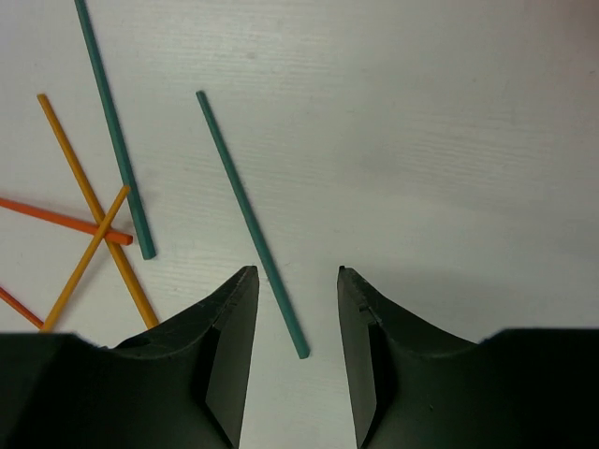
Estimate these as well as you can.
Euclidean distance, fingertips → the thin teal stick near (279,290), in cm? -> 10.2
